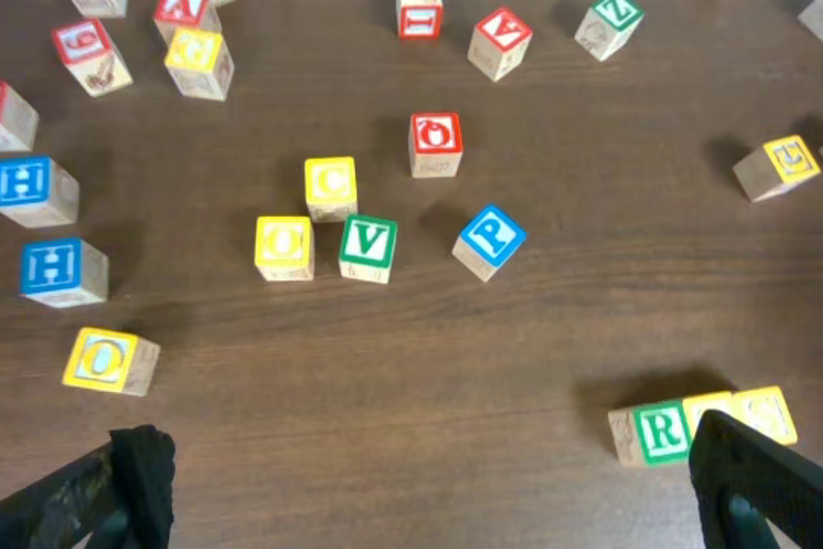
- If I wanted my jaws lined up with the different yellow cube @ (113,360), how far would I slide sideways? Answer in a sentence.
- The left/right gap between the gripper fingers and the different yellow cube @ (113,360) measures 157 mm left.
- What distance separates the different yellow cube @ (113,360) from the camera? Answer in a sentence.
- The range from the camera to the different yellow cube @ (113,360) is 255 mm.
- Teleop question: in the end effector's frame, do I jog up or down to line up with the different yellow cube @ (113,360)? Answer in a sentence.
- In the end effector's frame, the vertical direction toward the different yellow cube @ (113,360) is down.
